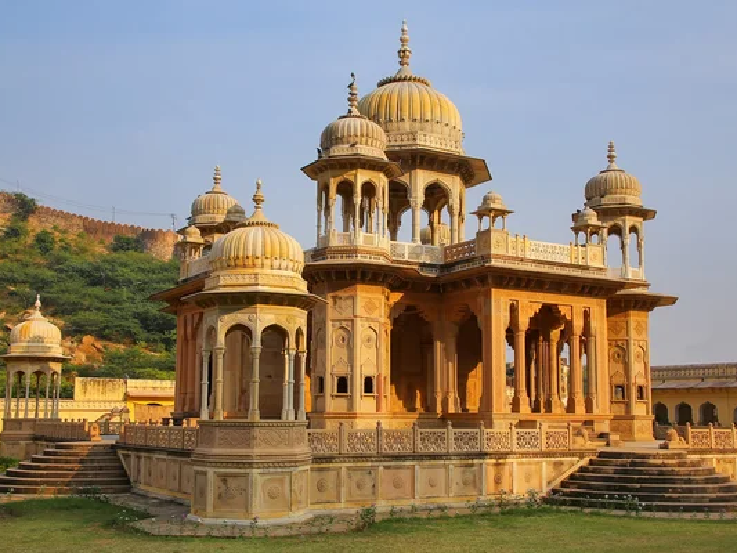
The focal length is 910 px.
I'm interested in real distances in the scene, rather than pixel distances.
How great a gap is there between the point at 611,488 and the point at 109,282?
214 ft

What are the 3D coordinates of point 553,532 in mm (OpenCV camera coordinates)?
(3092, 4280, 15076)

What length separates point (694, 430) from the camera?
833 inches

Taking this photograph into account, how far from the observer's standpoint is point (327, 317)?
22.4 m

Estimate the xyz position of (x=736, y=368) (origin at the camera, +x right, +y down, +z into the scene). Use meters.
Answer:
(15.94, 3.98, 39.09)

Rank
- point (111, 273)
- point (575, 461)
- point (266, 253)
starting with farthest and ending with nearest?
point (111, 273)
point (575, 461)
point (266, 253)

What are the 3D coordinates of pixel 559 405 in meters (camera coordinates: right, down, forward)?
(5.24, 3.55, 24.78)

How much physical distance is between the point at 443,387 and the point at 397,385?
5.20 feet

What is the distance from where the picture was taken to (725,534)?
14.9m

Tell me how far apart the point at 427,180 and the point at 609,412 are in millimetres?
8345

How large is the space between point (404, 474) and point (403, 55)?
15010mm

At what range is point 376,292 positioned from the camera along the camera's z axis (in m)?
22.9

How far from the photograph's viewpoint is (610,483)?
18740mm

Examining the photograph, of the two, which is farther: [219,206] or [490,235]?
[219,206]

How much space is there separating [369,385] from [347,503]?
561 cm

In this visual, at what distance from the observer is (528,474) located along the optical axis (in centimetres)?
1921

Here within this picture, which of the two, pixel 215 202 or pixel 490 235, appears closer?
pixel 490 235

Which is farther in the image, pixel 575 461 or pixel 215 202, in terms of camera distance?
pixel 215 202

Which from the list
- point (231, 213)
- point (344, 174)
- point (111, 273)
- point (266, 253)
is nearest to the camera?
point (266, 253)

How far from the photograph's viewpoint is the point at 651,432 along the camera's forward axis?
27335mm

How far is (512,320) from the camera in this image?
920 inches

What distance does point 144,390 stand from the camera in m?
47.4

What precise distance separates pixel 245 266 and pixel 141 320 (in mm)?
55535
